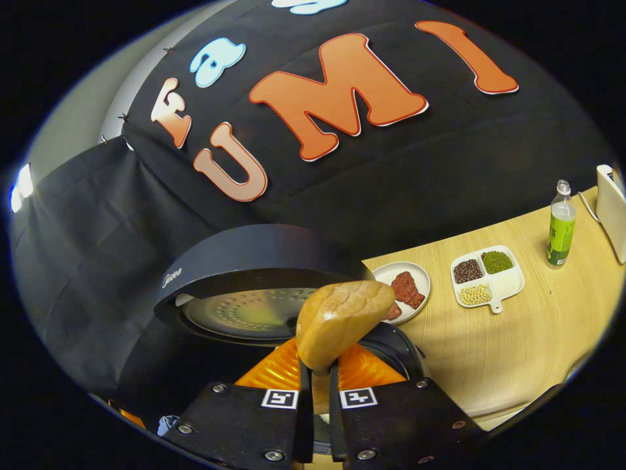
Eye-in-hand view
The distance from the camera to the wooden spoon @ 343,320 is 7.8 centimetres.
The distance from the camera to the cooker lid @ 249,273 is 10.3 centimetres.
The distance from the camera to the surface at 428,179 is 46.5 centimetres.
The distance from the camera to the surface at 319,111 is 43.6 centimetres.
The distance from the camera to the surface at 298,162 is 56.0 centimetres.
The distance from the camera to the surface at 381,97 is 36.3 centimetres.
